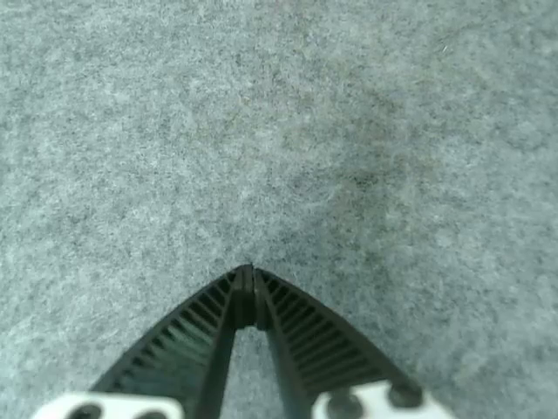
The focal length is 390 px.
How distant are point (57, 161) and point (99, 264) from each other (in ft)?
0.164

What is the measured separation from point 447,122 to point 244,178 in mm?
94

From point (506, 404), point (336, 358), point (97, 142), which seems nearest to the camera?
point (336, 358)

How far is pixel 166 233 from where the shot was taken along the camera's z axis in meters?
0.160

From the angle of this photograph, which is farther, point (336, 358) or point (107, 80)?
point (107, 80)

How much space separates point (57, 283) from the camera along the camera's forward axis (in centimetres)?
15.4

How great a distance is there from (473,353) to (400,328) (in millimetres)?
28

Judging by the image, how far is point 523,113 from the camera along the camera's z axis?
0.177m

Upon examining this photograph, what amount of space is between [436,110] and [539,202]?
58 mm

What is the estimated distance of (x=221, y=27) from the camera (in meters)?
0.188

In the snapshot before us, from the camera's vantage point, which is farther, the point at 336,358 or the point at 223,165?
the point at 223,165

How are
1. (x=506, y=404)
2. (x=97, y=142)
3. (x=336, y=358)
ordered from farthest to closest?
(x=97, y=142) → (x=506, y=404) → (x=336, y=358)

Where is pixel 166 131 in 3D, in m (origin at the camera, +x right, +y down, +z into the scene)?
(-0.048, -0.034, 0.172)

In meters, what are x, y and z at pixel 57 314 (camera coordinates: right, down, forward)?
(-0.084, 0.040, 0.150)

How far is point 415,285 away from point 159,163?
0.383 ft

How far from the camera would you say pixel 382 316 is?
15.2 centimetres

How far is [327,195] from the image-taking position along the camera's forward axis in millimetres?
165

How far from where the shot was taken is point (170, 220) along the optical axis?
161mm

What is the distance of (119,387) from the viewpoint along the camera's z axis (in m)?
0.078

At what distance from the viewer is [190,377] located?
3.18 inches

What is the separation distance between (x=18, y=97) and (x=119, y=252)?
0.087 metres

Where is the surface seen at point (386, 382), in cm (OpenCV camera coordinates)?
(2.1, 3.4, 7.7)
